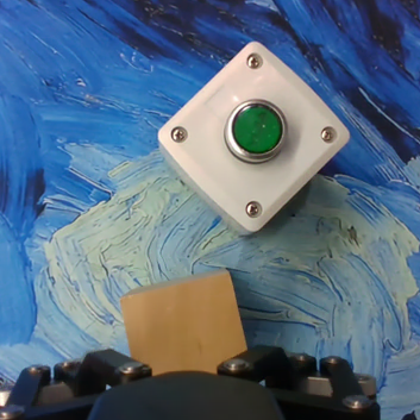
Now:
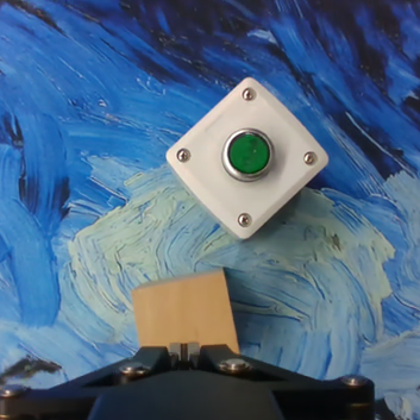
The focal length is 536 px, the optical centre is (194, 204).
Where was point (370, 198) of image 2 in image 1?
[390, 184]
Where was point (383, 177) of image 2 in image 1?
[404, 161]
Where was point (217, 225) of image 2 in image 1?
[217, 219]
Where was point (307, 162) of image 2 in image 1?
[325, 139]
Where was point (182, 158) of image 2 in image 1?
[177, 138]
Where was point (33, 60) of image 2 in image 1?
[0, 34]
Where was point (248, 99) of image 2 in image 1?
[253, 66]
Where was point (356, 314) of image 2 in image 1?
[379, 318]
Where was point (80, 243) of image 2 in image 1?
[58, 244]
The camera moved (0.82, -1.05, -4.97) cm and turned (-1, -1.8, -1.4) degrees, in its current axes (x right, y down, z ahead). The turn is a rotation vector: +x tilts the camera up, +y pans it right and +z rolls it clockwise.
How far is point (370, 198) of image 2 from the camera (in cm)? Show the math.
In image 1: (390, 184)
Lens distortion: small
Without the rotation = (390, 184) rotated by (1, 1.8, 1.4) degrees = (410, 179)
Parallax in x = 410 - 370 = 40 px
Pixels from centre = 410 - 194 = 216 px
Depth = (focal length · move right - pixels from centre · move ahead) / parallax = (536 · 0.82 - 216 · (-4.97)) / 40 = (439.52 - (-1073.52)) / 40 = 1513.04 / 40 = 37.8 cm
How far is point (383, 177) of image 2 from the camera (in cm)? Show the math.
In image 1: (404, 161)
Lens distortion: small
Without the rotation = (404, 161) rotated by (1, 1.8, 1.4) degrees = (425, 156)
Parallax in x = 425 - 383 = 42 px
Pixels from centre = 425 - 194 = 231 px
Depth = (focal length · move right - pixels from centre · move ahead) / parallax = (536 · 0.82 - 231 · (-4.97)) / 42 = (439.52 - (-1148.07)) / 42 = 1587.59 / 42 = 37.8 cm
